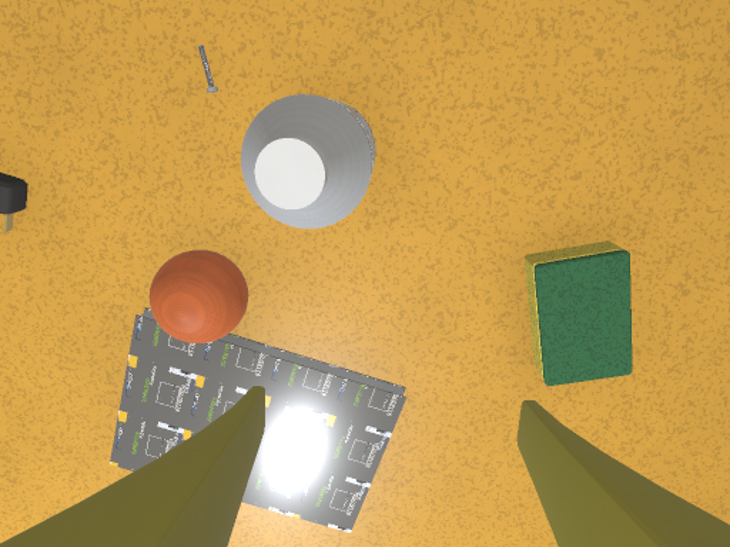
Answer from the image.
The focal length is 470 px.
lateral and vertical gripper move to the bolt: left by 11 cm; up by 11 cm
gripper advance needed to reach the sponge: 22 cm
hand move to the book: left by 6 cm; down by 15 cm; forward by 25 cm
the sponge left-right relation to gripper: right
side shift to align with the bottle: left by 3 cm
